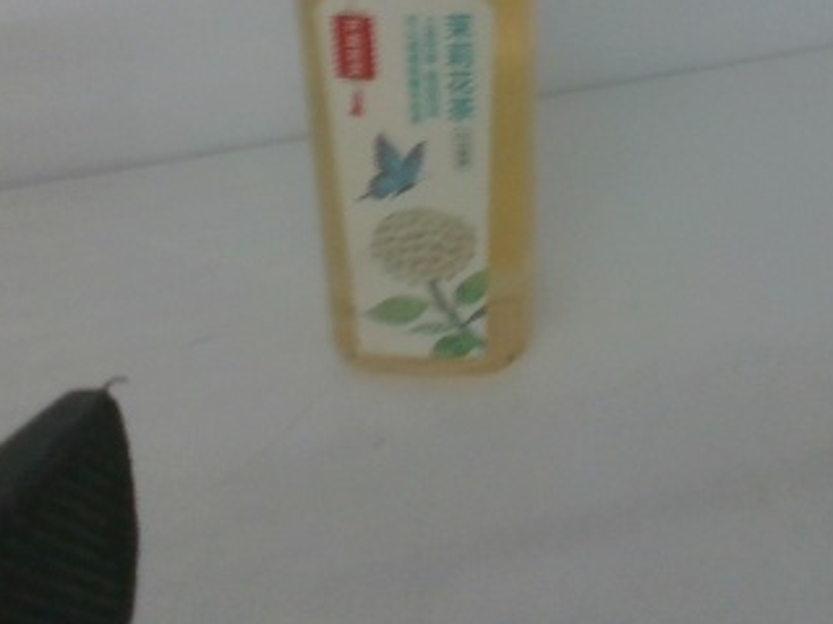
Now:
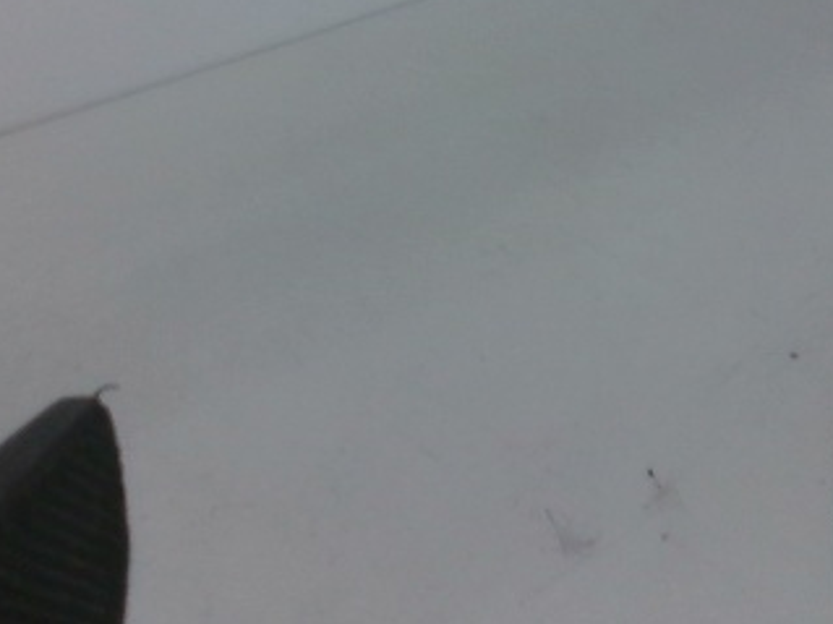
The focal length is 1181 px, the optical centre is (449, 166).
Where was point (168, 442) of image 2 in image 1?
[499, 587]
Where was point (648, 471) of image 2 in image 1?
out of view
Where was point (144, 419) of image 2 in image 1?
[461, 539]
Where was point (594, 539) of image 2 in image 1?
out of view
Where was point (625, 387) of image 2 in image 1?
out of view
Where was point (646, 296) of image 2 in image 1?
out of view
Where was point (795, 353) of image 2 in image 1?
out of view
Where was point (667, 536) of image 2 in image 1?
out of view
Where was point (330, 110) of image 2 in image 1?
[777, 155]
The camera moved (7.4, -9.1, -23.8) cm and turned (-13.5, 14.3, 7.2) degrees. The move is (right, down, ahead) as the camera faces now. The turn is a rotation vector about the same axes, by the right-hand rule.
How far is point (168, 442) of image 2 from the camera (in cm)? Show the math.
Match in image 1: (499, 587)
Lens distortion: small
With the camera's turn undone = (499, 587) rotated by (13.5, -14.3, -7.2) degrees = (239, 305)
Parallax in y = 305 − 442 = -137 px
Pixels from centre = 305 − 166 = 139 px
Depth = (focal length × move down − pixels from centre × move ahead) ÷ parallax = (1181 × (-9.1) − 139 × (-23.8)) ÷ (-137) = (-10747.1 − (-3308.2)) ÷ (-137) = -7438.9 ÷ (-137) = 54.3 cm
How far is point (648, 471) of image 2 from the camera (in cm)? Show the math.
Match in image 1: out of view, so can't triangulate
Depth by eye ≈ 53.2 cm
